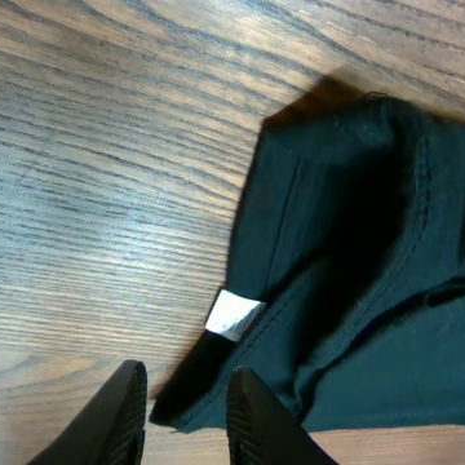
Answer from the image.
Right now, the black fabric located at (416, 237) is ten centimetres from the gripper tips.
